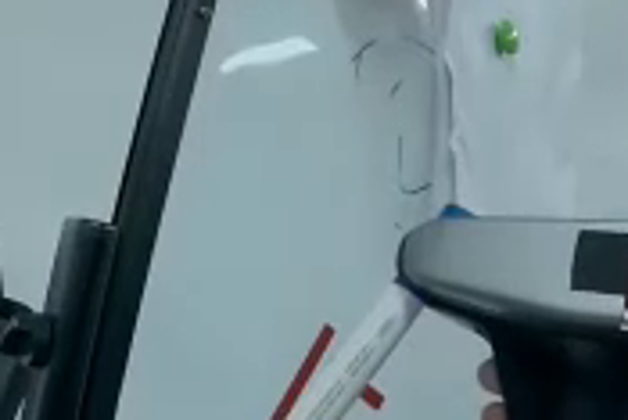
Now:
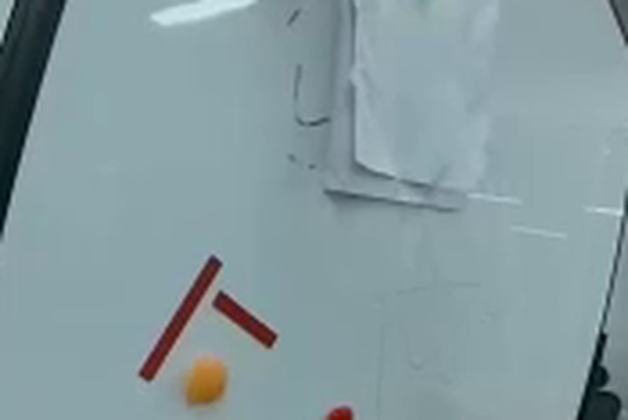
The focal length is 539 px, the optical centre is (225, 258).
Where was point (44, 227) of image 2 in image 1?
[176, 305]
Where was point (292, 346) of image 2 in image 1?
[398, 407]
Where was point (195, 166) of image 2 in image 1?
[311, 240]
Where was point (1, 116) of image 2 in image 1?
[137, 206]
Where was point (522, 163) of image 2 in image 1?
[608, 209]
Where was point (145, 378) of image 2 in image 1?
out of view
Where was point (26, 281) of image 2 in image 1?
[160, 357]
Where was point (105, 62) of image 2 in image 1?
[229, 147]
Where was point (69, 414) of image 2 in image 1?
out of view
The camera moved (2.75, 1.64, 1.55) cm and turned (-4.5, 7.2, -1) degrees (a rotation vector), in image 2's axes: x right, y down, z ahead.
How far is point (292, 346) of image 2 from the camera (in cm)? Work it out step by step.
Same point in image 1: (398, 407)
Lens distortion: too large to triangulate
Depth by eye ≈ 36.9 cm
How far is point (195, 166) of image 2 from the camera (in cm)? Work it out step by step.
Same point in image 1: (311, 240)
Lens distortion: small
Without the rotation = (311, 240) rotated by (4.5, -7.2, 1) degrees = (243, 199)
Shift in x = 243 - 195 = 48 px
Pixels from centre = 243 - 225 = 18 px
Depth = (focal length * move right - pixels from centre * move ahead) / shift = (539 * 2.75 - 18 * 1.55) / 48 = (1482.25 - 27.9) / 48 = 1454.35 / 48 = 30.3 cm
